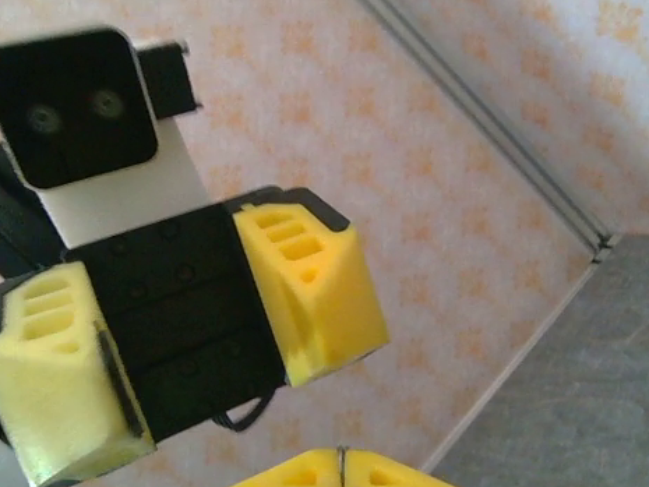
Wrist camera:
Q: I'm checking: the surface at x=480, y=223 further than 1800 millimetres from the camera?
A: Nope.
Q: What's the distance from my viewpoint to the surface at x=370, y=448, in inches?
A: Its depth is about 31.7 inches.
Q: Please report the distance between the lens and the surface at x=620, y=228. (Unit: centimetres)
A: 79.0 centimetres.
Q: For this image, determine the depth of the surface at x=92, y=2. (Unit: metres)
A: Somewhere near 0.721 metres.
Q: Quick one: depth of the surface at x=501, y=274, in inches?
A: 32.6 inches, roughly.
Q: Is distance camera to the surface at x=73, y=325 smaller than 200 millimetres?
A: Yep.
